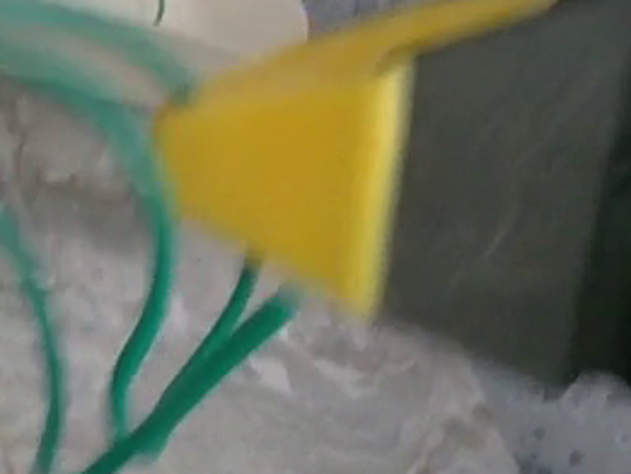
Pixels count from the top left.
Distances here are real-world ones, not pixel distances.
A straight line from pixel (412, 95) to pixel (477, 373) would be 66.3 cm long.
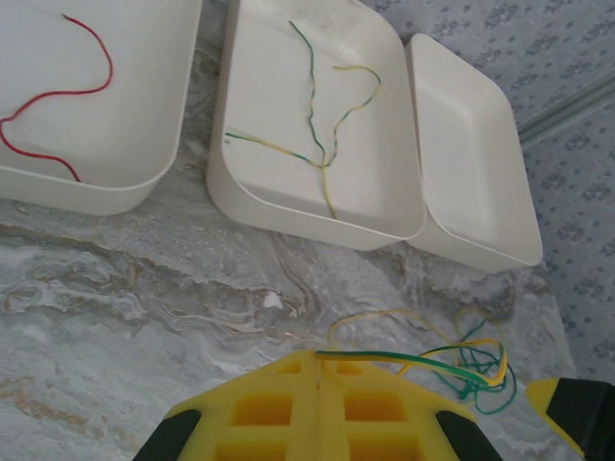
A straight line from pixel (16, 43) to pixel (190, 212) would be 21.5 cm long.
